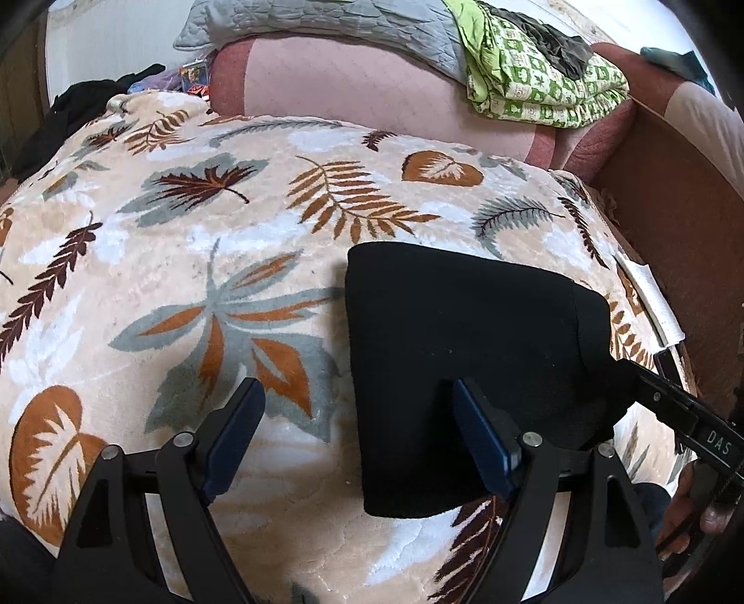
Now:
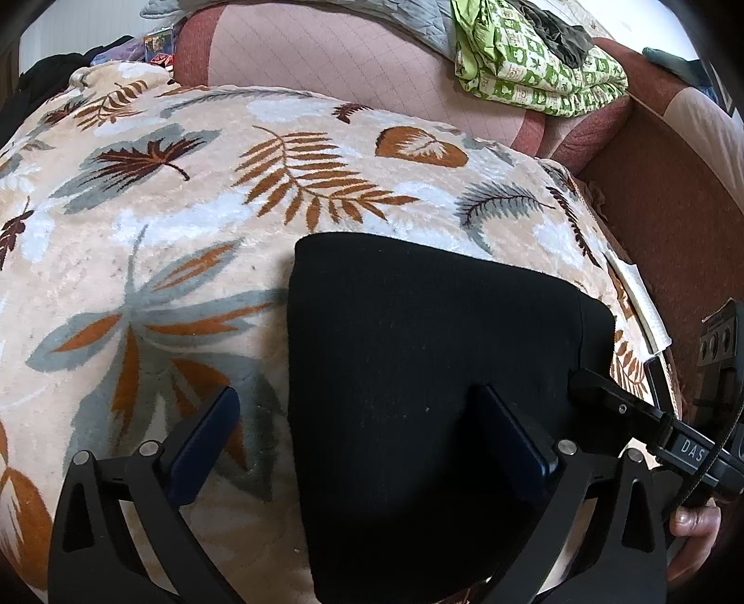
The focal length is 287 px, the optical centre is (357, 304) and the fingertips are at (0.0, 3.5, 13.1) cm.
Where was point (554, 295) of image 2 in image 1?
[548, 285]
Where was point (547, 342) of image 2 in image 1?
[541, 321]
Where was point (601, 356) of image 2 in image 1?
[598, 341]
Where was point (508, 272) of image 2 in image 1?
[509, 268]
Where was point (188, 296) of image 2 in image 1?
[262, 292]
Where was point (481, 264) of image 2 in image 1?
[488, 263]
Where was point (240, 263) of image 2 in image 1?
[301, 268]
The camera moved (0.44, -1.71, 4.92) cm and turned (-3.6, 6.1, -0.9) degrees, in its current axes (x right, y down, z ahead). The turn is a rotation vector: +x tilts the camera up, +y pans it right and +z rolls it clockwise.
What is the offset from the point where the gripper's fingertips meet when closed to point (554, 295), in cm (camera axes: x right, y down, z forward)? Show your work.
Same point in image 1: (548, 285)
Lens distortion: large, but it has little effect on this depth
Without the rotation = (548, 285) rotated by (3.6, -6.1, 0.9) degrees = (508, 271)
Shift in x = 508 - 554 = -46 px
Pixels from centre = 508 - 357 = 151 px
Depth = (focal length × move right - pixels from centre × move ahead) / shift = (287 × 0.44 - 151 × 4.92) / (-46) = (126.28 - 742.92) / (-46) = -616.64 / (-46) = 13.4 cm
Right of the camera ≈ 11.1 cm
Down from the camera ≈ -0.5 cm
Offset = (right, down, depth) - fingertips = (11.1, -0.5, 13.4) - (0.0, 3.5, 13.1) = (11.1, -4.0, 0.3) cm
If I closed now, would that point be between the fingertips? no
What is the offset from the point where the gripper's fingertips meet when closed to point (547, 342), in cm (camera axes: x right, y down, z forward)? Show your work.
Same point in image 1: (541, 321)
Lens distortion: large, but it has little effect on this depth
Without the rotation = (541, 321) rotated by (3.6, -6.1, 0.9) degrees = (500, 305)
Shift in x = 500 - 547 = -47 px
Pixels from centre = 500 - 357 = 143 px
Depth = (focal length × move right - pixels from centre × move ahead) / shift = (287 × 0.44 - 143 × 4.92) / (-47) = (126.28 - 703.56) / (-47) = -577.28 / (-47) = 12.3 cm
Right of the camera ≈ 9.7 cm
Down from the camera ≈ 1.9 cm
Offset = (right, down, depth) - fingertips = (9.7, 1.9, 12.3) - (0.0, 3.5, 13.1) = (9.7, -1.6, -0.8) cm
If I closed now, would that point be between the fingertips? no
